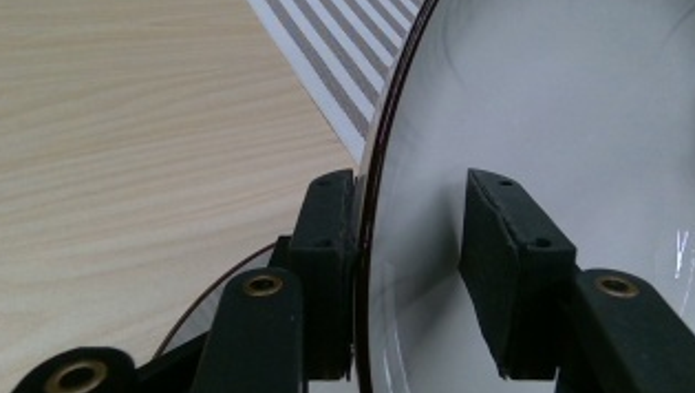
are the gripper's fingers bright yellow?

no, the gripper's fingers are black.

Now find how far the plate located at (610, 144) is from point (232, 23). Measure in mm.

278 mm

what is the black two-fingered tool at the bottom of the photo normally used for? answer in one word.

gripping

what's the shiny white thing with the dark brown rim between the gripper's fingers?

it looks like a glossy ceramic dish, probably a plate.

